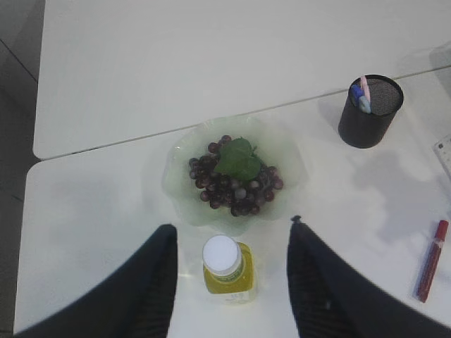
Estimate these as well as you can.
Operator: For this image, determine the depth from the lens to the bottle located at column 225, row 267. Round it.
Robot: 35 centimeters
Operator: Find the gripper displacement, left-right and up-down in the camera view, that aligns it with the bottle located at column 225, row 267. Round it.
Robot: 0 centimeters to the left and 16 centimeters down
